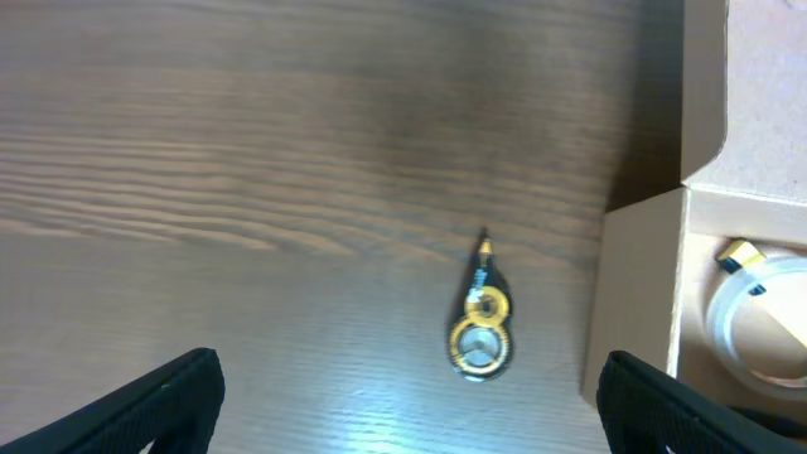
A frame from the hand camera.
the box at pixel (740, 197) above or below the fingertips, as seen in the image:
above
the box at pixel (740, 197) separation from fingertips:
8 inches
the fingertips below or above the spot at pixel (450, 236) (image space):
below
